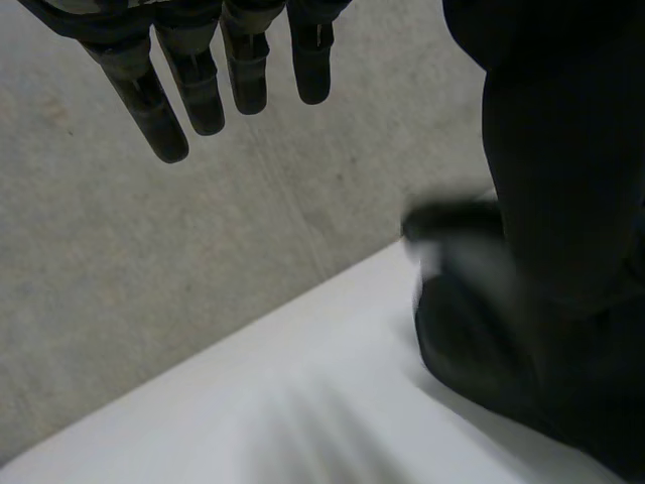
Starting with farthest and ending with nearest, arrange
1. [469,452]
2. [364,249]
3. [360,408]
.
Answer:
[364,249] > [360,408] > [469,452]

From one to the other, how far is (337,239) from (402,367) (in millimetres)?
331

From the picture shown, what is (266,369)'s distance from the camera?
1.682 ft

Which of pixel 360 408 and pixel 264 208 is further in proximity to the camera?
pixel 264 208

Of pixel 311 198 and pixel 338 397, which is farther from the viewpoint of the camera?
pixel 311 198

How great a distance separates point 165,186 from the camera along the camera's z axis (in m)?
0.596

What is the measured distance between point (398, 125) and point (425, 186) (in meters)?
0.124

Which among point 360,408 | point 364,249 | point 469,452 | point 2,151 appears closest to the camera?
point 469,452

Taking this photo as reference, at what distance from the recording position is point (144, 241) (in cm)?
59.3

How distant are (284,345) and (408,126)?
1.470ft

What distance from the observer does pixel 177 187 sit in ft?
1.975

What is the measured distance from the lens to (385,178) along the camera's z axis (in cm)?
71.8

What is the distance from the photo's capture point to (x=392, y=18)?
69.3cm

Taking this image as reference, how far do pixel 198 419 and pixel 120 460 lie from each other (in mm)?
94

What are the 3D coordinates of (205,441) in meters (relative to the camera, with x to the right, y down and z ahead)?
(-0.129, 0.213, 0.428)

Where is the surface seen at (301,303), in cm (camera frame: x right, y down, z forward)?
(-3.6, 9.5, 65.3)

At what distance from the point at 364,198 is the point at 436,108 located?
0.736ft

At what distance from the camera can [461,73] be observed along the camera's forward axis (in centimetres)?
74.9

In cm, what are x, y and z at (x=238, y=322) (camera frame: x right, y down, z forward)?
(-14.0, 12.7, 65.1)

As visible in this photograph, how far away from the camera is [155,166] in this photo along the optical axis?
589mm

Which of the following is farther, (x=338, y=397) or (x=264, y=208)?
(x=264, y=208)

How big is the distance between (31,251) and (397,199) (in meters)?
0.581

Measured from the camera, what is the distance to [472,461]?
27.9cm
